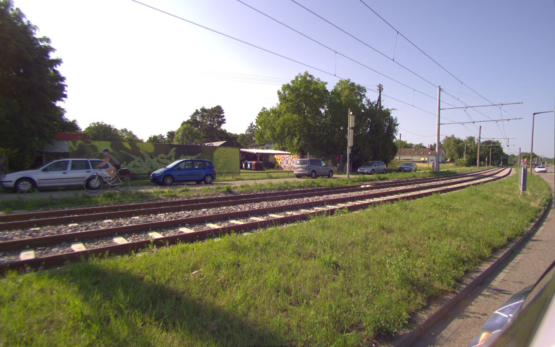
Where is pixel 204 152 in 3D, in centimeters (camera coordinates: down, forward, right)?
(-169, 2825, -680)

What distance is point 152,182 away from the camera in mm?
16299

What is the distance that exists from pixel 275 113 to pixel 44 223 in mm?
34892

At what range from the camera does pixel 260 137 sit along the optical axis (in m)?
41.3

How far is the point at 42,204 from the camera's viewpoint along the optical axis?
830cm

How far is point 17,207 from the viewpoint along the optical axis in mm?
8034

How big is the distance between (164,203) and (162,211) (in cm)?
163

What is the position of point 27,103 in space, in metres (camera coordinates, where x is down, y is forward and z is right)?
(-5.31, 23.56, -20.24)

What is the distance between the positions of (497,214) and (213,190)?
9.48m

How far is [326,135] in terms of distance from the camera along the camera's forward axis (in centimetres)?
3867

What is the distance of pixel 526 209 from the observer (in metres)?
8.84

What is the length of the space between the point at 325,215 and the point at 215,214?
2.75m

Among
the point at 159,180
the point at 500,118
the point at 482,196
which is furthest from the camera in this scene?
the point at 500,118

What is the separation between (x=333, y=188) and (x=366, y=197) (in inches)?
157

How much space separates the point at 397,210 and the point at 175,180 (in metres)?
13.0

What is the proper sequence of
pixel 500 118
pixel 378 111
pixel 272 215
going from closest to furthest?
pixel 272 215, pixel 500 118, pixel 378 111

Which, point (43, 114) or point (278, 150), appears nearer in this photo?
point (43, 114)

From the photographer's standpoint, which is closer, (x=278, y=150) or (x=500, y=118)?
(x=500, y=118)

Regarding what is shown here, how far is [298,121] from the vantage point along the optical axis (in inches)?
1413

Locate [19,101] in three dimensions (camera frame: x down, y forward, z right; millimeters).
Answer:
(-6294, 27279, -24206)

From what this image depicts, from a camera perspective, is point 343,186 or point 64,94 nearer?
point 343,186

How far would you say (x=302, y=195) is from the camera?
1163cm

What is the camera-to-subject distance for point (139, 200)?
382 inches
